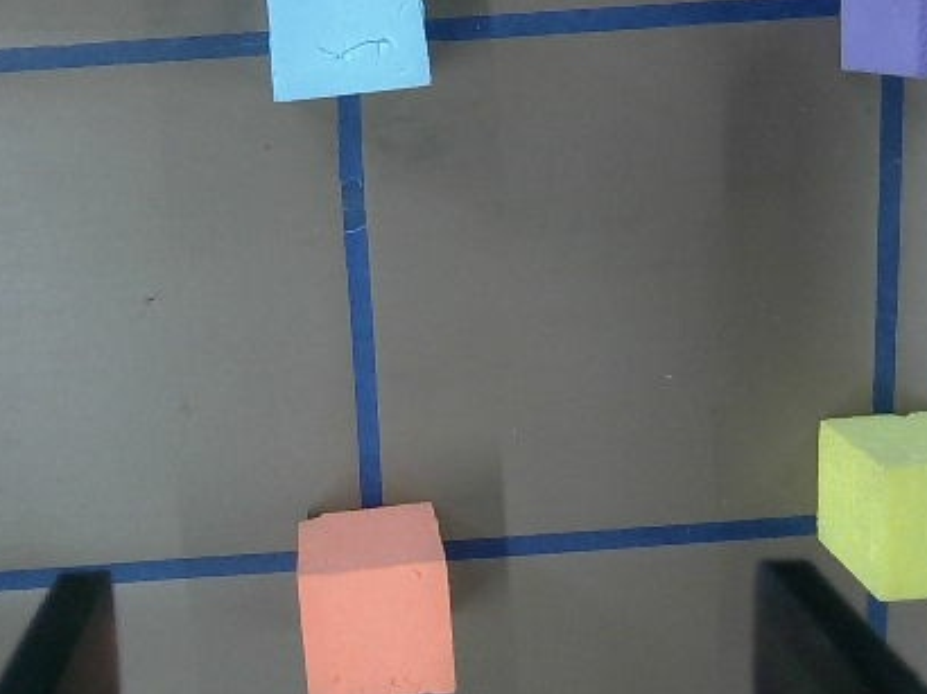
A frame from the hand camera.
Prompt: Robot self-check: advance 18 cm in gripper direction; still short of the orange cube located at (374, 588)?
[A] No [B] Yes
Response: B

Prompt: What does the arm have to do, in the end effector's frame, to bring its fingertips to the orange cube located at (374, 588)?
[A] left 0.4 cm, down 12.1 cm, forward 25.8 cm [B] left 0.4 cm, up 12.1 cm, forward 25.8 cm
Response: A

